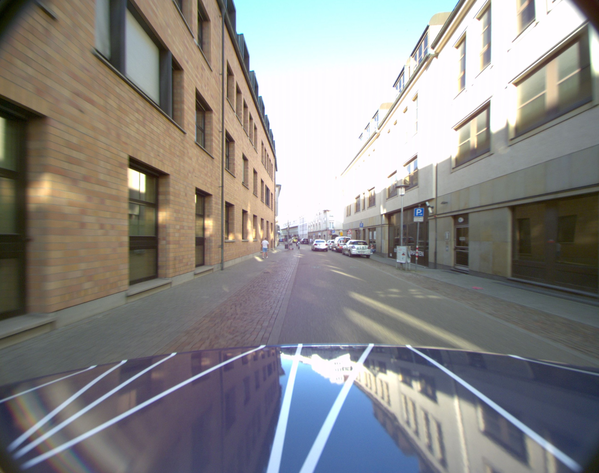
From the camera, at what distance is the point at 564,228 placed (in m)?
6.16

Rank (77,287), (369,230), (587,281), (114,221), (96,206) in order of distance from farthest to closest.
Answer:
(369,230) > (587,281) > (114,221) > (96,206) > (77,287)

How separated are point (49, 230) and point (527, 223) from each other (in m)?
12.5

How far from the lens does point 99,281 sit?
4.22 m

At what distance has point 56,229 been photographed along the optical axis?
351cm

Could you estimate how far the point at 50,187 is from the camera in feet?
11.2

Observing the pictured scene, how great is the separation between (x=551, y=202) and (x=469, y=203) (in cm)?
329

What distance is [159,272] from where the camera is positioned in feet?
20.7

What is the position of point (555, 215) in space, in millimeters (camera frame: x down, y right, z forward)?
(-680, 7392, 6112)

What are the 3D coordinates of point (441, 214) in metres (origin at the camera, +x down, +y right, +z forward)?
(-1.33, 7.59, 11.34)

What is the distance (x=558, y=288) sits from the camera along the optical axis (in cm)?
601

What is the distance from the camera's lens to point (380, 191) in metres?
20.6

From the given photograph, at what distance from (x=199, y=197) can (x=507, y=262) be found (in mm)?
12024

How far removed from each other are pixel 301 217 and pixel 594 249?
2945 inches

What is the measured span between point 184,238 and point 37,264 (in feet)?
12.9

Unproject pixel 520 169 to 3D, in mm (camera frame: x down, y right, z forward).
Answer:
(-2320, 7347, 7025)

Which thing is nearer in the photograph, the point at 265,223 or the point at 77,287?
the point at 77,287

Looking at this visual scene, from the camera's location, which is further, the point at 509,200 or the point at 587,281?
the point at 509,200

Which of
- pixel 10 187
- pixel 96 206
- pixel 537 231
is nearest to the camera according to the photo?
pixel 10 187

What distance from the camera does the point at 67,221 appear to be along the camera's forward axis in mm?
3658

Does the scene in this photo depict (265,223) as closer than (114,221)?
No

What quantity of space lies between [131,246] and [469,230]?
1239cm

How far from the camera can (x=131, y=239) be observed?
5.49 m
